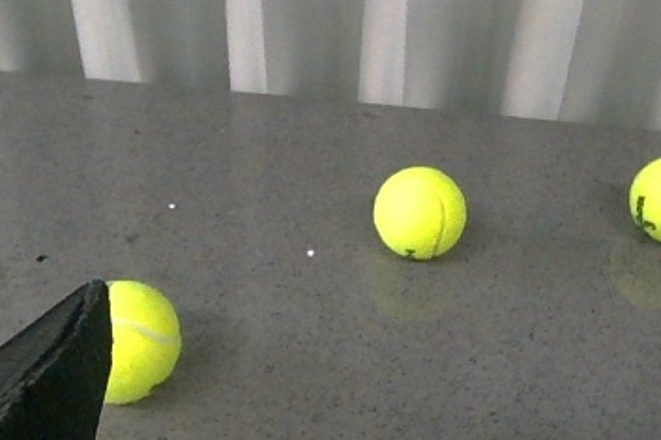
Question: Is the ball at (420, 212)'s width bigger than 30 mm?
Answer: yes

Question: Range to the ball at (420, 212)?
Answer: It's 525 mm away.

